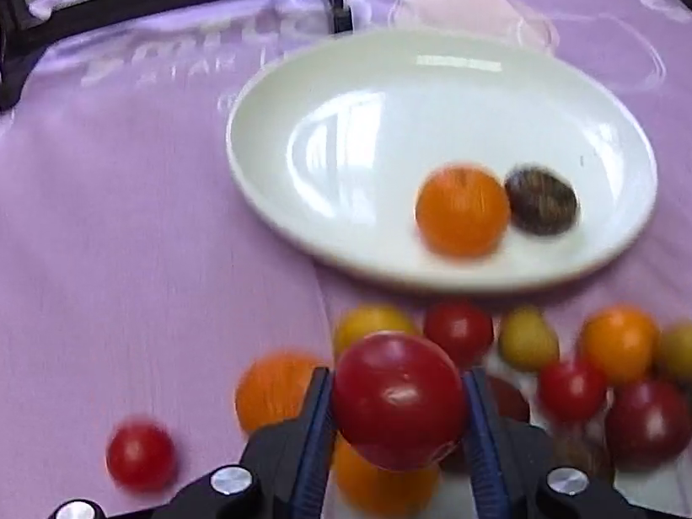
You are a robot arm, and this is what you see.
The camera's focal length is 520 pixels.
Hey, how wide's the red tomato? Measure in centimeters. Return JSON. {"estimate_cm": 2.8}
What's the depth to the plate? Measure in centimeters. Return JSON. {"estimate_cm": 33.8}
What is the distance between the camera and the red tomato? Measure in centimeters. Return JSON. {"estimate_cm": 10.0}
